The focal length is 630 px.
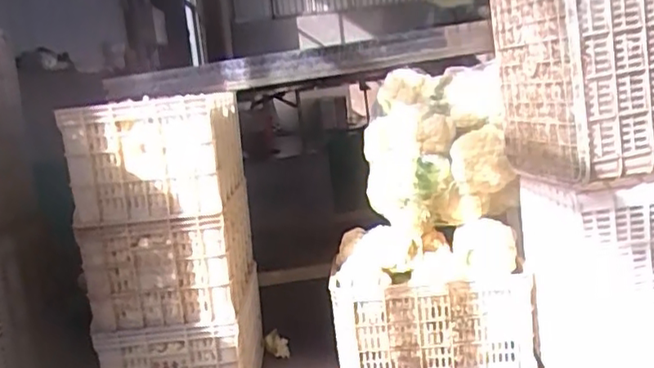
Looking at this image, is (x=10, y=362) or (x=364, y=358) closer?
(x=10, y=362)

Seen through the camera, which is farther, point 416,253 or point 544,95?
point 416,253

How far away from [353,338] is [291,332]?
1.261 feet

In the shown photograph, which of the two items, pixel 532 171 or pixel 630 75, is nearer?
pixel 630 75

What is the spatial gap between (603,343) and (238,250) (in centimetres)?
93.3

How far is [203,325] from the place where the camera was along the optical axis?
59.28 inches

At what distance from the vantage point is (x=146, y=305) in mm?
1509

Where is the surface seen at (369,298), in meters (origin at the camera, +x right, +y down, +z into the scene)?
(0.111, 0.297, 1.639)

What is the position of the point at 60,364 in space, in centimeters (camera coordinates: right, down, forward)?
(-69.4, 46.9, 164.9)

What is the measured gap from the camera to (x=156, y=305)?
1.508m

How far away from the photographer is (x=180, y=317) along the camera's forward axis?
1509mm

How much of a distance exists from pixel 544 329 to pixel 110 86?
1.616m

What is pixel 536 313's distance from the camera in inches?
64.58

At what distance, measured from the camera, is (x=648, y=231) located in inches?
54.10

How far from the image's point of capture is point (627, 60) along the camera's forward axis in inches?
44.24

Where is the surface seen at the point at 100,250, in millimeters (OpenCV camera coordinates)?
(-537, 158, 1507)

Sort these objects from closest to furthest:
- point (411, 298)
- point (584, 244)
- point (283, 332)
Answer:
point (584, 244) < point (411, 298) < point (283, 332)

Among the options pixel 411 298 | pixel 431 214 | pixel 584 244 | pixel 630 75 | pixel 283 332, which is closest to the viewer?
pixel 630 75

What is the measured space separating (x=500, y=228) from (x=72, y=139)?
1152mm

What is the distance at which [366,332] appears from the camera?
1679mm

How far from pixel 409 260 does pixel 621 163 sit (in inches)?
24.63

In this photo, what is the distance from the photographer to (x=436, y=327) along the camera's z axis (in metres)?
1.661

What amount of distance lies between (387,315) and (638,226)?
63.5cm
